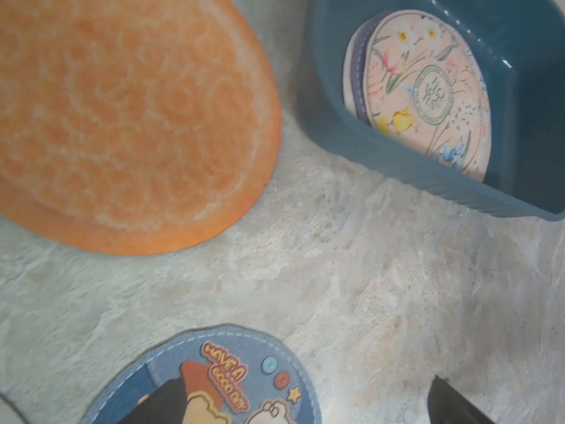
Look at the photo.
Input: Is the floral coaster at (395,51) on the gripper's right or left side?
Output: right
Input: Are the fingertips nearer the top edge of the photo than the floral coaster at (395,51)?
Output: Nope
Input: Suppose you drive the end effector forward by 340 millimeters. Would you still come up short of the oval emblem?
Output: Nope
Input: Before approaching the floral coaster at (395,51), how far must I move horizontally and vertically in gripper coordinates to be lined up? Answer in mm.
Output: right 90 / up 128
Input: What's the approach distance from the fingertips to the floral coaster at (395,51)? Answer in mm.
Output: 262
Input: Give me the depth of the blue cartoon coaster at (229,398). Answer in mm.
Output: 198
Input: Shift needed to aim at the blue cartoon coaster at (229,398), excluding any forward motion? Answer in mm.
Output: left 63 / down 106
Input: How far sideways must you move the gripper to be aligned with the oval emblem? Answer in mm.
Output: right 134
